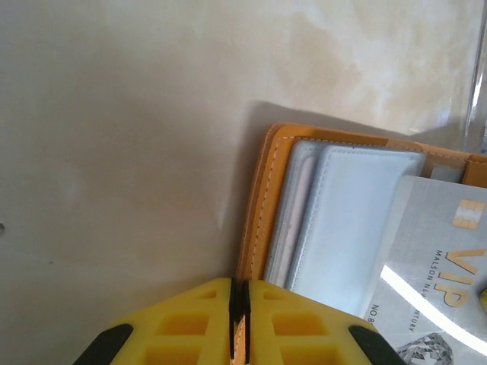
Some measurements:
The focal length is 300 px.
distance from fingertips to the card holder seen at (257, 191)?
3.4 centimeters.
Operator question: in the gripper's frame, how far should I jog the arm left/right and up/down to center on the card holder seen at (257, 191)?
0.5 centimeters to the right, then 3.3 centimeters up.
